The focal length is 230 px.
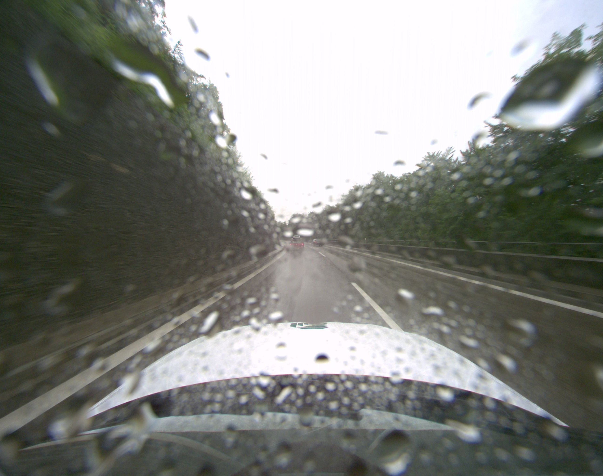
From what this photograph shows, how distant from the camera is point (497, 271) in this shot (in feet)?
27.6

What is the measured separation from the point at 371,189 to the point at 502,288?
156ft

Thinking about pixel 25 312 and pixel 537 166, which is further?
pixel 537 166

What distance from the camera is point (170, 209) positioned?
24.5 ft

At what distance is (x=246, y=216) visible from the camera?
57.6 ft

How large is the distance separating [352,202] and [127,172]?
2528 inches

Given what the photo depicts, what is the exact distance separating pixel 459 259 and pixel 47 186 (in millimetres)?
13813

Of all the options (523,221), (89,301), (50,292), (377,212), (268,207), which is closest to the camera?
(50,292)

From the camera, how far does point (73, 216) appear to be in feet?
14.2

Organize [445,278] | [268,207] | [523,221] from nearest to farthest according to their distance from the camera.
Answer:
[445,278]
[523,221]
[268,207]

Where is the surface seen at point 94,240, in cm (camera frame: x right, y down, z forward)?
(-423, 8, 451)

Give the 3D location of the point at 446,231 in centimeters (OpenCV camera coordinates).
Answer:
(1346, -49, 2155)

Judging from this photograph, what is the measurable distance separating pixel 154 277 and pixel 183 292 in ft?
2.64

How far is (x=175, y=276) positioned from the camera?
6.78m

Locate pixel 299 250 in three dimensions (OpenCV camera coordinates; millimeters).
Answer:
(-661, 1556, 24944)

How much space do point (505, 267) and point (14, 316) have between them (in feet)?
40.4

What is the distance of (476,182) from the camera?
21.1 m

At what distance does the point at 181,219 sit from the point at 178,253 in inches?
55.2

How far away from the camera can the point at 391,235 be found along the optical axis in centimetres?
3641

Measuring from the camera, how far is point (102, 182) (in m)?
5.21

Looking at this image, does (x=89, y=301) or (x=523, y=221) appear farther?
(x=523, y=221)

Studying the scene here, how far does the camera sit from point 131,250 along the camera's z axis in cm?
534

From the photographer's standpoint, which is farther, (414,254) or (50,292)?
(414,254)
